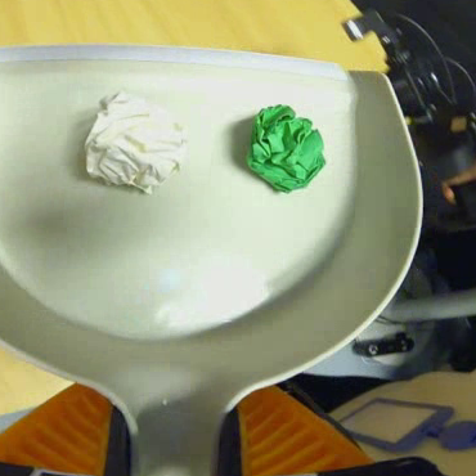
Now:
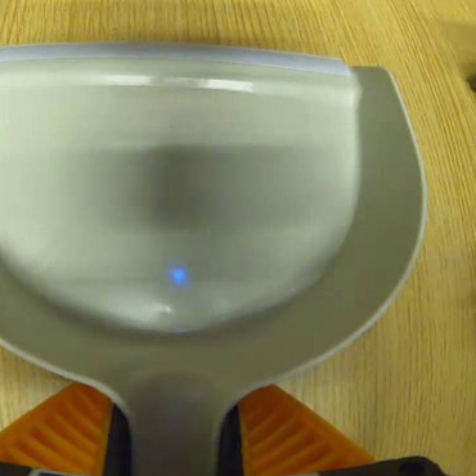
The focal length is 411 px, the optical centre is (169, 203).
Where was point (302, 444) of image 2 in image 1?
on the gripper
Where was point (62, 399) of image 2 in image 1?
on the gripper
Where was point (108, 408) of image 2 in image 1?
on the gripper
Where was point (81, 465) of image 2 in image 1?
on the gripper
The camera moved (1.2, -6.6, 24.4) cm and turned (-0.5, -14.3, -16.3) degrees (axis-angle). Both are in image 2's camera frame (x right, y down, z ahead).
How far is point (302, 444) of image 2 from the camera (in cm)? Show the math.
Same point in image 1: it moves with the camera, so can't triangulate
Depth ≈ 8.5 cm
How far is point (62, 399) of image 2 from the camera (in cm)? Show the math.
Same point in image 1: it moves with the camera, so can't triangulate
Depth ≈ 10.9 cm
